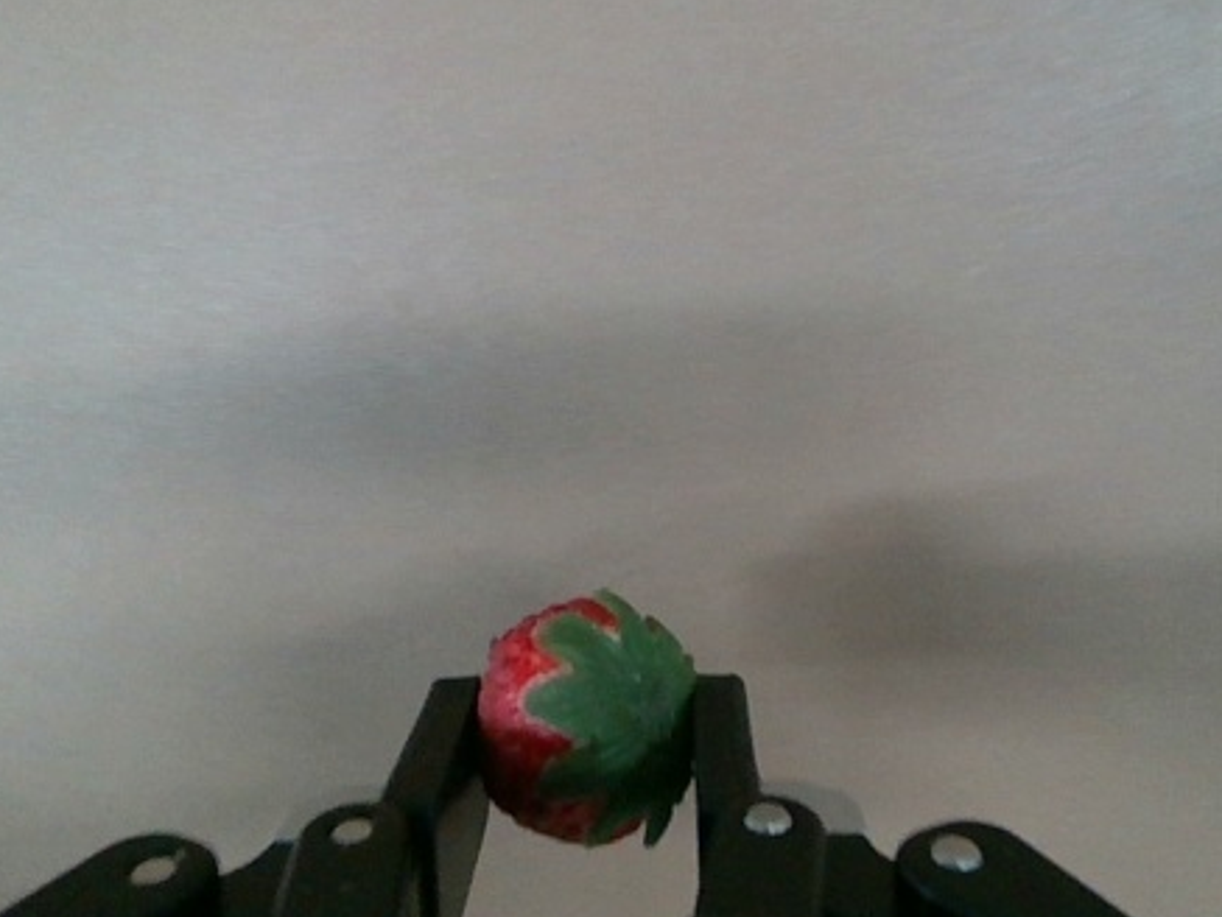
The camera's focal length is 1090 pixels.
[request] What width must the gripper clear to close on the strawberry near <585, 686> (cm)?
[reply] Roughly 2.7 cm
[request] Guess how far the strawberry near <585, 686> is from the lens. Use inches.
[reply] Roughly 5.4 in
